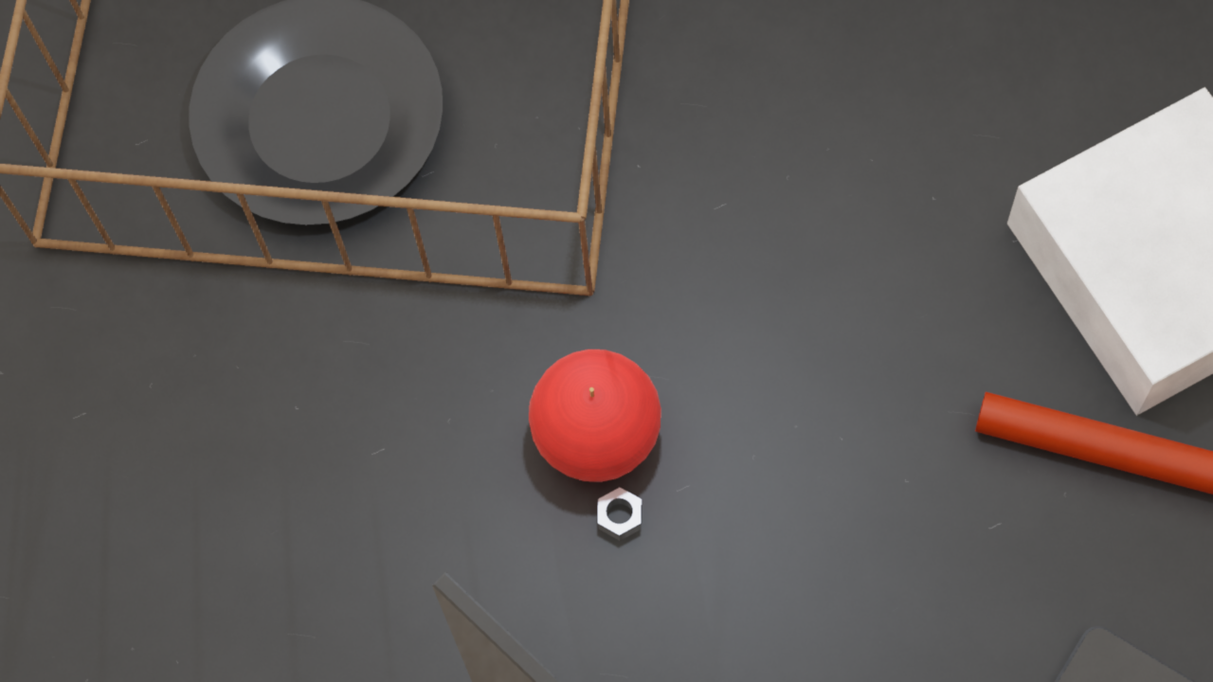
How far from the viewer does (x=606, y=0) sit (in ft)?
4.67

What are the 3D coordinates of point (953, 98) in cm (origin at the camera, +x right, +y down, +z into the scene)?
(22.4, -15.7, 152.5)

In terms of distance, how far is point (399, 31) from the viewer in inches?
60.54

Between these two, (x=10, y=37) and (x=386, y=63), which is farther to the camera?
(x=386, y=63)

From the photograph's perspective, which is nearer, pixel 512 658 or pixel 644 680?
pixel 512 658

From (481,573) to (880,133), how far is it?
0.38 m

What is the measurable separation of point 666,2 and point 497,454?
32.9 cm

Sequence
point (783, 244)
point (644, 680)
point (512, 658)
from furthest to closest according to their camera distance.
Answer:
point (783, 244)
point (644, 680)
point (512, 658)

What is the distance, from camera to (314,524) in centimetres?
144.0

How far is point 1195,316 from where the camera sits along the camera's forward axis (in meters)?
1.40

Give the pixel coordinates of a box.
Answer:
(1133, 248)

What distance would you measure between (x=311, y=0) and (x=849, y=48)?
0.35 metres

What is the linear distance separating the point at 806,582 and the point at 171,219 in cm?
44.4

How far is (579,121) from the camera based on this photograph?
5.017 ft

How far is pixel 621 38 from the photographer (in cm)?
154.2

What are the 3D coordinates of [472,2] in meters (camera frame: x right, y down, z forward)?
(-0.089, -0.224, 1.563)

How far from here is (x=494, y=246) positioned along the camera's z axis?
1500mm

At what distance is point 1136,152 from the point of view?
1443 millimetres
